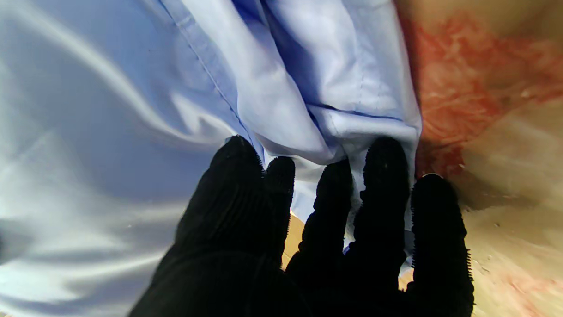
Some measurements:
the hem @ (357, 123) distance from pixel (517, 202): 6.5 centimeters
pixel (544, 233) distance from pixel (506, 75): 6.6 centimeters
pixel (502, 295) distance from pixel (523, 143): 11.0 centimeters
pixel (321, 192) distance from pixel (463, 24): 9.0 centimeters
